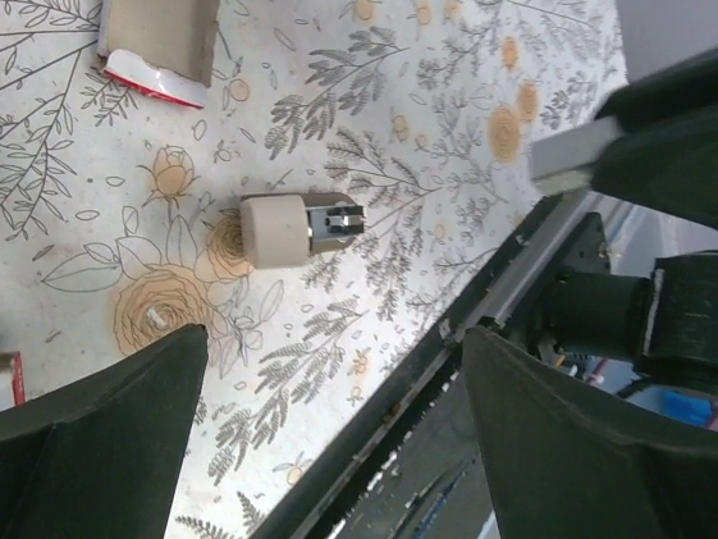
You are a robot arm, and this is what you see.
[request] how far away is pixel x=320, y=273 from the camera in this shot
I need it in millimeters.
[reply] Around 242 millimeters
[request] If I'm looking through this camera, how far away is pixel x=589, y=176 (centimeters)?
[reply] Around 11.5 centimeters
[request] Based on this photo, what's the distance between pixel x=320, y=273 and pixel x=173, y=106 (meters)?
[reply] Around 0.099 meters
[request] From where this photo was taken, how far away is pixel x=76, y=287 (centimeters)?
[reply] Around 16.8 centimeters
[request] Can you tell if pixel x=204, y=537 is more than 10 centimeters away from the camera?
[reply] Yep
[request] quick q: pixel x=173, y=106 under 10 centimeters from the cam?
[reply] Nope
